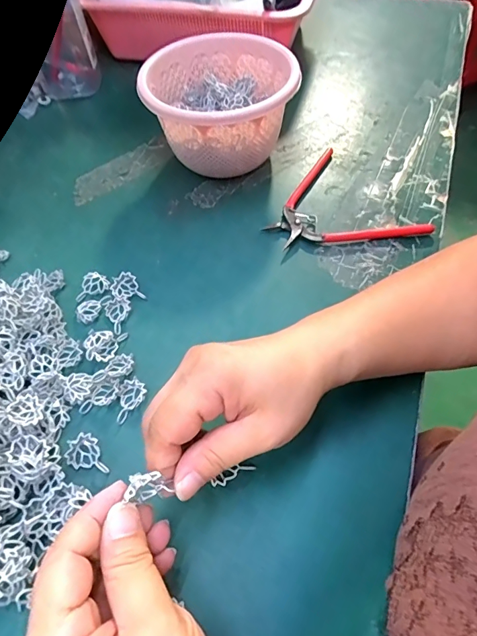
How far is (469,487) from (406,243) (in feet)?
0.785

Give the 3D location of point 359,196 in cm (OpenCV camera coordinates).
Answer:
(11.8, -11.9, 40.8)

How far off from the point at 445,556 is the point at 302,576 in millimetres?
94

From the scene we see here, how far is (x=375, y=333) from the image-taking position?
0.802 ft

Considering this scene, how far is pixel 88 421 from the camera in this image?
296mm

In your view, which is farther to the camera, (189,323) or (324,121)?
(324,121)

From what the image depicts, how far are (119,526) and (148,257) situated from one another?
0.808 feet

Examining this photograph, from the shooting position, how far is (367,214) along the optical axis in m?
0.396

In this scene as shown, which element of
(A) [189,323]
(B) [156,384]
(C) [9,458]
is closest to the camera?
(C) [9,458]

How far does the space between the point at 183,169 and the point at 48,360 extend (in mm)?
240

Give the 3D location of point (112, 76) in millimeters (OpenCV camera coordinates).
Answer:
(-168, -322, 555)

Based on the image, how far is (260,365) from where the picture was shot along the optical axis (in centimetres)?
20.9

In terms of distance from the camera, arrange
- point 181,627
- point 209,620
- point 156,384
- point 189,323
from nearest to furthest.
point 181,627 → point 209,620 → point 156,384 → point 189,323

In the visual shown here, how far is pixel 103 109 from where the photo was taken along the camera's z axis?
1.712 feet

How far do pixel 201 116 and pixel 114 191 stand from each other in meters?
0.134

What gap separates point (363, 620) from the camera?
8.89 inches

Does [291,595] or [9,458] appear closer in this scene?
[291,595]

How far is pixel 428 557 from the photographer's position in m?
0.183

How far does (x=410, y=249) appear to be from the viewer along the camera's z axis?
0.369m

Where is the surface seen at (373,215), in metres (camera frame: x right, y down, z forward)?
(0.128, -0.097, 0.395)

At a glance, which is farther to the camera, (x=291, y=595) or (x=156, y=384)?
(x=156, y=384)

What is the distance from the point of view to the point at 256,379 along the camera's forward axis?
20.5 centimetres

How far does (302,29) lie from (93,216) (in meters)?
0.416
